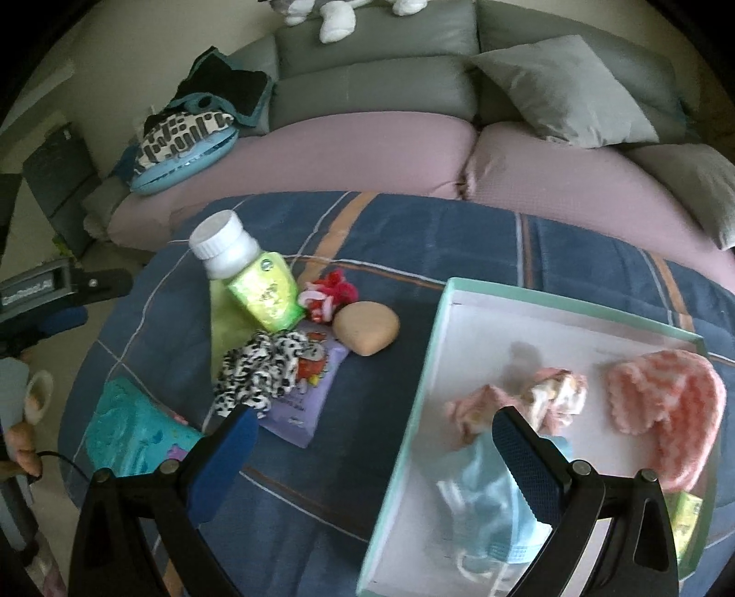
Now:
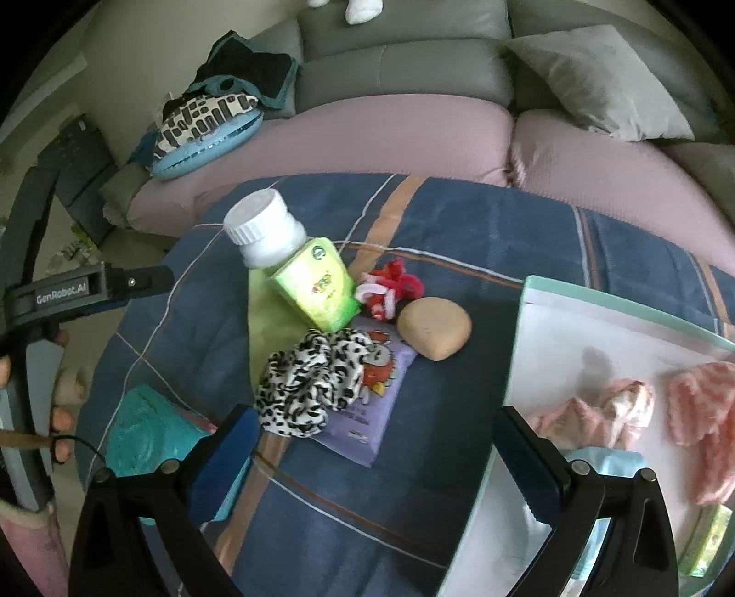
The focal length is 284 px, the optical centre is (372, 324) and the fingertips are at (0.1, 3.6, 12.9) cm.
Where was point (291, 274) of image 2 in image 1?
[243, 283]
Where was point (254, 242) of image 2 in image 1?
[214, 256]
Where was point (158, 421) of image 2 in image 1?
[131, 405]
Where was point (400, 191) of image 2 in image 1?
[350, 207]
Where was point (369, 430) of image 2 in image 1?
[305, 416]
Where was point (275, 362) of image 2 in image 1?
[229, 357]
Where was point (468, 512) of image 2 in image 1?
[385, 490]
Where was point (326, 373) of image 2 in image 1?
[266, 365]
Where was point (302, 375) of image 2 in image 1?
[247, 367]
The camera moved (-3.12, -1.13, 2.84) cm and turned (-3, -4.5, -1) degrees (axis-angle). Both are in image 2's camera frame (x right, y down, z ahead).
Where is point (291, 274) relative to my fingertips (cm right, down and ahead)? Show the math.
Match in image 1: (243, 283)
Lens distortion: too large to triangulate
Depth by eye ≈ 18.5 cm
Right of the camera ≈ -5.5 cm
Down from the camera ≈ -3.4 cm
From the fingertips = (right, down, depth) − fingertips = (-5.5, -3.4, 18.5) − (0.1, 3.6, 12.9) = (-5.6, -7.0, 5.6) cm
Between the fingers? no
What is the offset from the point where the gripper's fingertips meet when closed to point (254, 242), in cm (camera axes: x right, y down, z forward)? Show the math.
Match in image 1: (214, 256)
Lens distortion: too large to triangulate
Depth by eye ≈ 18.6 cm
Right of the camera ≈ -8.5 cm
Down from the camera ≈ -5.9 cm
From the fingertips = (right, down, depth) − fingertips = (-8.5, -5.9, 18.6) − (0.1, 3.6, 12.9) = (-8.6, -9.5, 5.7) cm
Between the fingers? no
